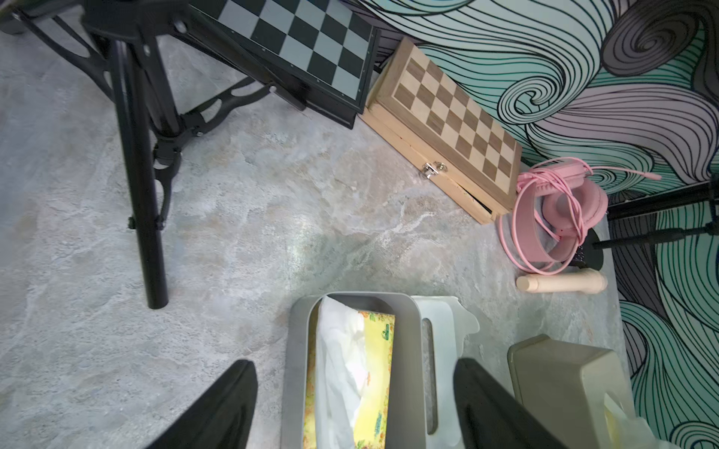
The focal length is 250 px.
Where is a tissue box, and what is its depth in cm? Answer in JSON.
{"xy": [370, 426], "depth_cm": 25.0}
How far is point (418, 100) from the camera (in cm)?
38.1
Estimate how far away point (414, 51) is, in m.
0.401
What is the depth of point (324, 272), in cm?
31.4
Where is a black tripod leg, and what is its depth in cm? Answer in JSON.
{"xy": [126, 72], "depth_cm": 14.7}
